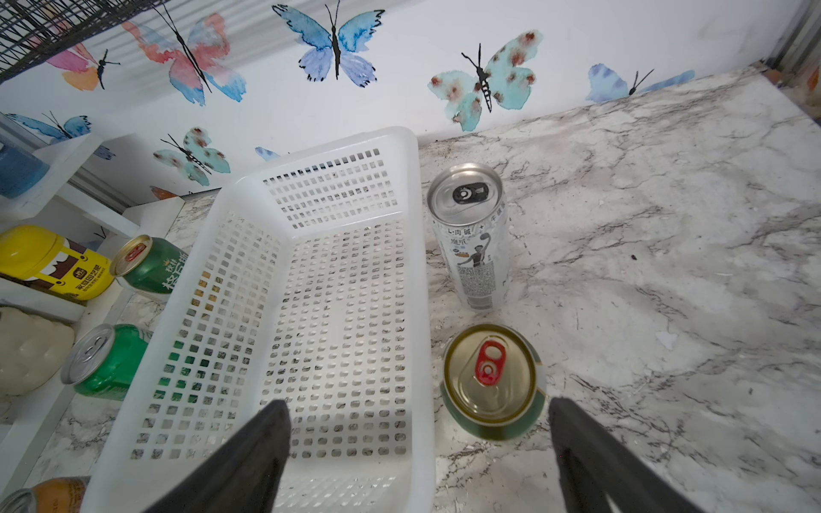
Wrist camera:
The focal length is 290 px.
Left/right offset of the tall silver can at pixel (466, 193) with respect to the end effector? For the tall silver can at pixel (466, 193): 3.6 centimeters right.
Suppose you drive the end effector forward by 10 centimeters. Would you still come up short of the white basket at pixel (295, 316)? yes
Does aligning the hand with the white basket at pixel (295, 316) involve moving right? no
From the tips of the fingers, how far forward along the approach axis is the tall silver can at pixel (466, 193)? Around 13.6 centimeters to go.
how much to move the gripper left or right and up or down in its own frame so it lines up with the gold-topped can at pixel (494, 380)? To line the gripper up with the gold-topped can at pixel (494, 380) in its own frame, it should move 4.6 centimeters right and 4.6 centimeters down.
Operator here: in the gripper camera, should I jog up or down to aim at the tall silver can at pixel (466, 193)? The answer is up.
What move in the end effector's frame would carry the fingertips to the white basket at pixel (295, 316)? In the end effector's own frame, reaching the white basket at pixel (295, 316) takes a move of 15.0 centimeters left, 13.8 centimeters down and 22.8 centimeters forward.
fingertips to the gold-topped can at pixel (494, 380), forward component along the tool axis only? Something like 5.6 centimeters.
